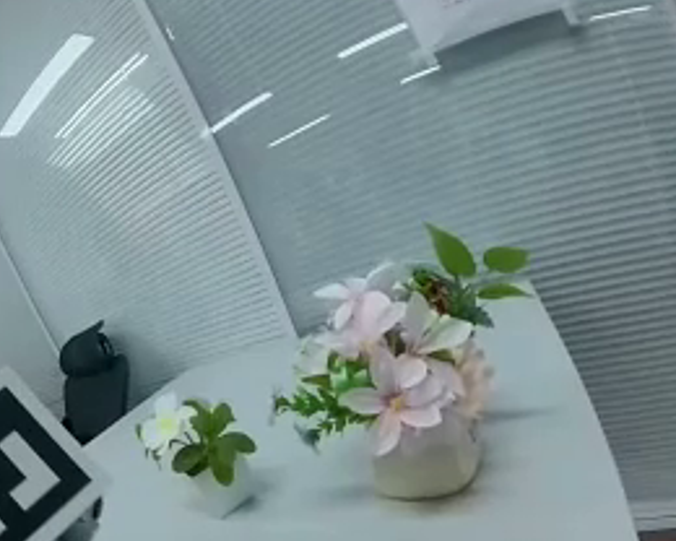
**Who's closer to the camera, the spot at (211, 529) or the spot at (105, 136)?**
The spot at (211, 529).

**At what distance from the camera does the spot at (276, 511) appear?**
Approx. 34.8 cm.

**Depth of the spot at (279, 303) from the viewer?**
Approx. 106.8 cm.

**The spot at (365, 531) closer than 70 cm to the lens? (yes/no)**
Yes.

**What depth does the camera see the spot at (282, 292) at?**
Approx. 106.7 cm.

